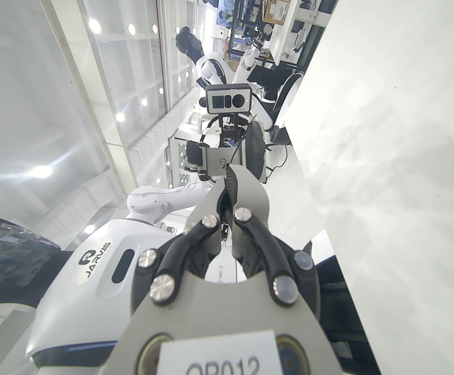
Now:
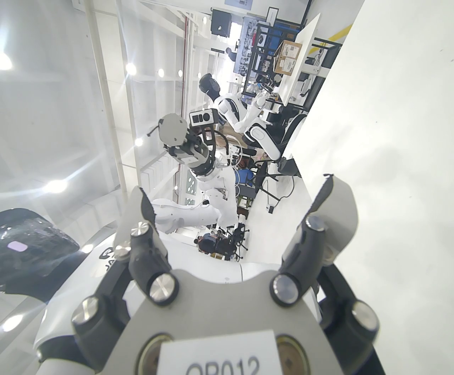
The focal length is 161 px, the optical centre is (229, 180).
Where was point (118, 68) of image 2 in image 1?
[78, 26]
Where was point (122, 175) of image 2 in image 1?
[109, 154]
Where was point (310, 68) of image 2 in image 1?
[305, 14]
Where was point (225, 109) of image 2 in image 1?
[210, 73]
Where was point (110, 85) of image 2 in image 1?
[73, 49]
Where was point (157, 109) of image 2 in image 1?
[135, 76]
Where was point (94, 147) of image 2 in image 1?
[71, 127]
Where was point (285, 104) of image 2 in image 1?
[277, 63]
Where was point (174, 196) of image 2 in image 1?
[167, 172]
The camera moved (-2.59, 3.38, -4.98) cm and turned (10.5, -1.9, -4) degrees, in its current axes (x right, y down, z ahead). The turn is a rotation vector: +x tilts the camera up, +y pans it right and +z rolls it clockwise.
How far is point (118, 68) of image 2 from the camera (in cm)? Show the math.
In image 1: (78, 26)
Lens distortion: too large to triangulate
Depth: about 286.2 cm
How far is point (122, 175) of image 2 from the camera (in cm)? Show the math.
In image 1: (109, 154)
Lens distortion: small
Without the rotation = (109, 154) rotated by (-10.5, 1.9, 4) degrees = (120, 176)
Disparity in x = 120 - 122 = -2 px, too small to triangulate
Depth: about 404.4 cm
